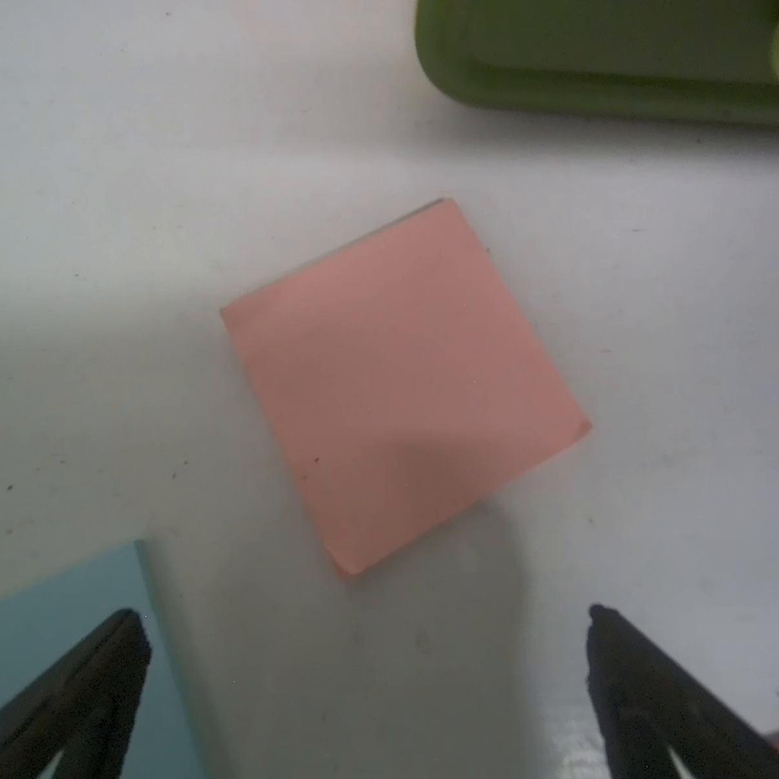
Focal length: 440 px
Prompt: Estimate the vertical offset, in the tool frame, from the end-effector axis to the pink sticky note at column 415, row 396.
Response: up 3.0 centimetres

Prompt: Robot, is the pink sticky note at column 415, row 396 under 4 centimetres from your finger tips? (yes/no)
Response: no

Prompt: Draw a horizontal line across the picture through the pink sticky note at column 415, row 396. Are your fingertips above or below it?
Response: below

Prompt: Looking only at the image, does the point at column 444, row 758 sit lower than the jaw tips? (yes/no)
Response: yes

